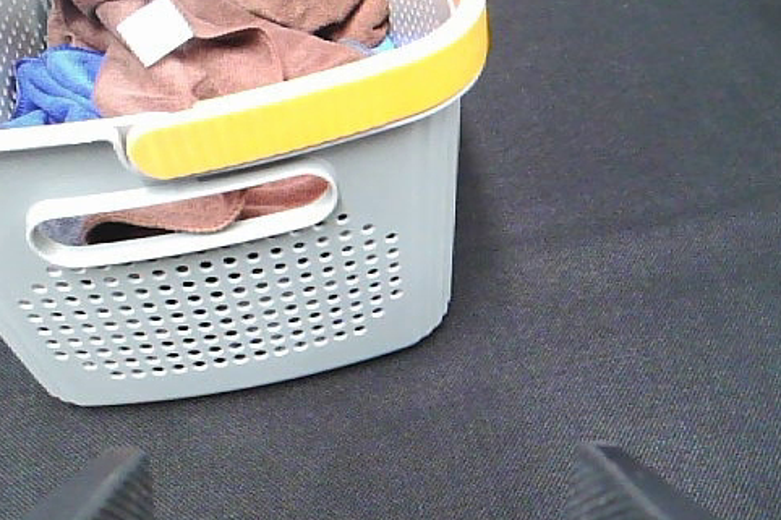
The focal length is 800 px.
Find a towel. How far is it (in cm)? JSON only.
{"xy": [242, 49], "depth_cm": 45.7}
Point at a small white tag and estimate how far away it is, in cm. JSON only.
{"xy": [156, 29], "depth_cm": 44.6}
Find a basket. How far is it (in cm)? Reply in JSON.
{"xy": [329, 284], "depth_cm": 37.5}
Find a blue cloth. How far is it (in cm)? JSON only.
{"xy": [55, 81], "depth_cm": 48.6}
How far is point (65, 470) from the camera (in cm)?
41.1
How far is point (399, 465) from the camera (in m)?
0.396
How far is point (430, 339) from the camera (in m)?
0.443
